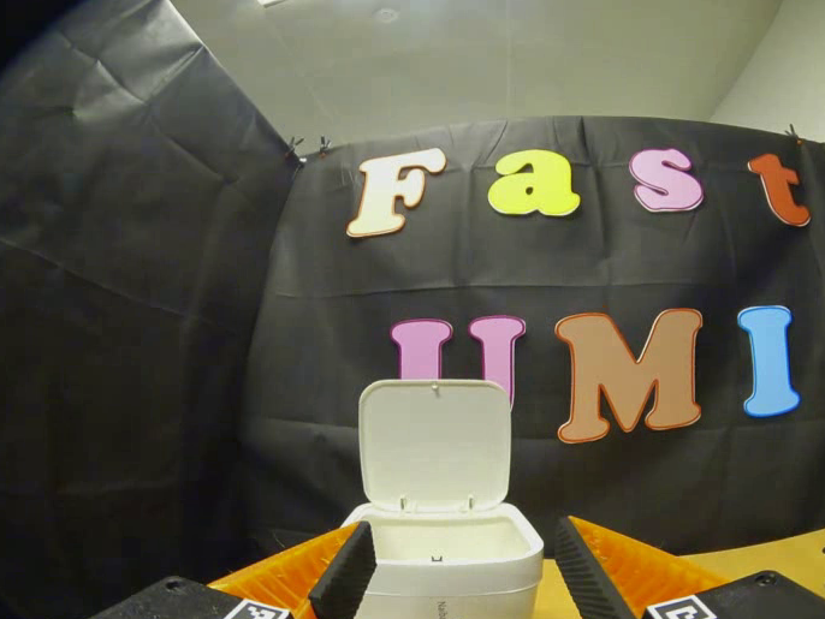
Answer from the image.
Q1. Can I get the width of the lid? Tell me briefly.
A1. It measures about 7.5 inches.

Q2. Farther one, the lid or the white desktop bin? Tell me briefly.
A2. My answer is the lid.

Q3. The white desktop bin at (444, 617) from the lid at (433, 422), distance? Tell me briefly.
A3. I get 10.3 inches.

